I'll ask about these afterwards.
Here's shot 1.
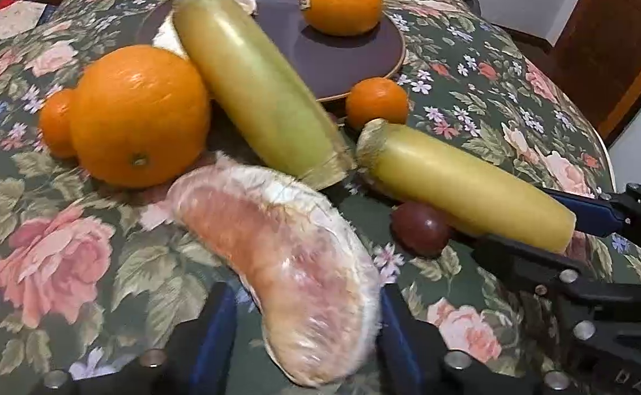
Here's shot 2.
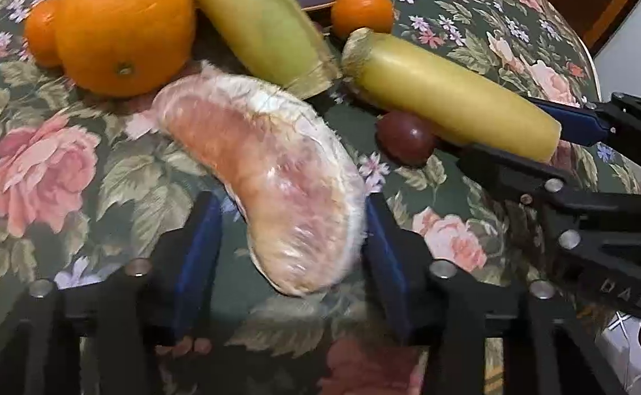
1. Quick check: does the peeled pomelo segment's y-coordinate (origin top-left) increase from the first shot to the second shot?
No.
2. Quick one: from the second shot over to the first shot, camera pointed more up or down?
Up.
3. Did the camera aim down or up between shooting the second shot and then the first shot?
Up.
